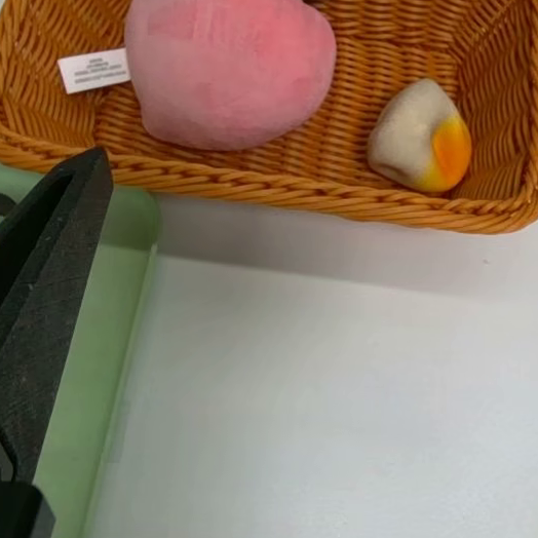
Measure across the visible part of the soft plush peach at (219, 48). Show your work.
Physical size ≈ 11.6 cm
Endpoints: (126, 48), (335, 48)
Apparent size = 335 - 126 = 209 px
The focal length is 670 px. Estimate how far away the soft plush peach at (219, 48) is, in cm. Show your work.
Distance = focal length × physical size / apparent size = 670 × 11.6 / 209 = 37.2 cm
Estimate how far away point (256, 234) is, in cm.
40.9
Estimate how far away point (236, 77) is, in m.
0.347
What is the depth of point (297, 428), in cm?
36.2
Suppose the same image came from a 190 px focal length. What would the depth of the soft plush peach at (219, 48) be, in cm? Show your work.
Distance = focal length × physical size / apparent size = 190 × 11.6 / 209 = 10.5 cm
